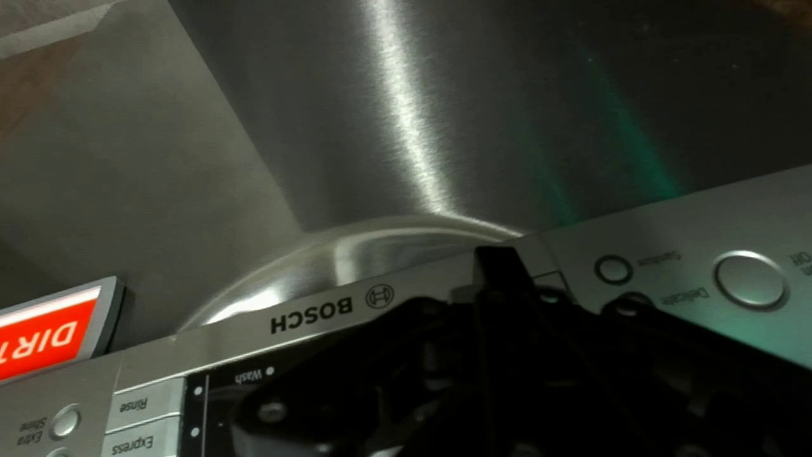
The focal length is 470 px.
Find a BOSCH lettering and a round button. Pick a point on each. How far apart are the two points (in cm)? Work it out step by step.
BOSCH lettering: at (288, 321), depth ~ 18.6 cm
Round button: at (748, 277), depth ~ 16.3 cm
Offset across the image ~ 16.8 cm
Depth offset = 18.6 - 16.3 = 2.3 cm
Distance = sqrt(offset across the image**2 + depth offset**2) = sqrt(16.8**2 + 2.3**2) = 17.0 cm
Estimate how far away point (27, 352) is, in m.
0.221
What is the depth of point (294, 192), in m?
0.269
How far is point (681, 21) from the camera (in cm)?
30.6
